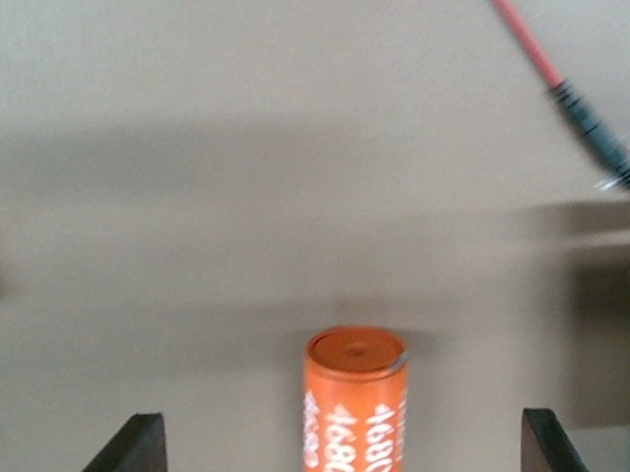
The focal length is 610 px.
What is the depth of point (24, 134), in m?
0.263
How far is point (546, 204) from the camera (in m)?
0.274
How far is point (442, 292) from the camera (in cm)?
28.4
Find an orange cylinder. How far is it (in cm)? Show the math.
Pixel: (354, 429)
Edge pixels: (303, 431), (403, 431)
Size in pixels = 403 − 303 = 100 px
Real size ≈ 4.4 cm
Depth = focal length × real size ÷ size in pixels = 610 × 4.4 ÷ 100 = 26.8 cm
